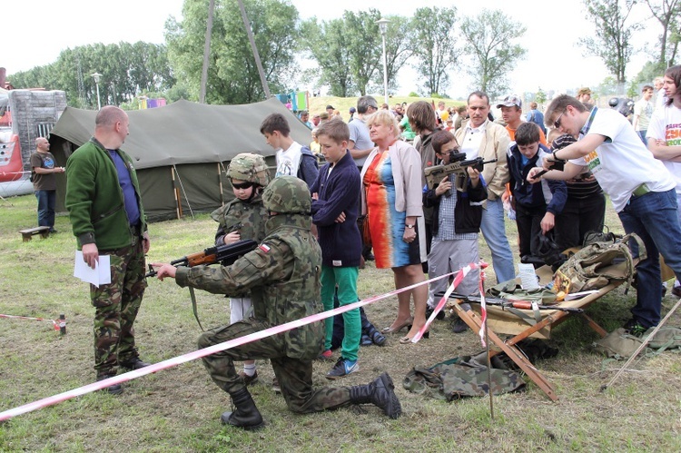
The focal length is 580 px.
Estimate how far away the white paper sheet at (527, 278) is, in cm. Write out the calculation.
Edges: (522, 263), (532, 290)
Actual span ≈ 24.0 cm
Apparent span = √((532 - 522)² + (290 - 263)²) = 29 px
Depth = focal length × actual span / apparent span = 580 × 24.0 / 29 = 480.0 cm
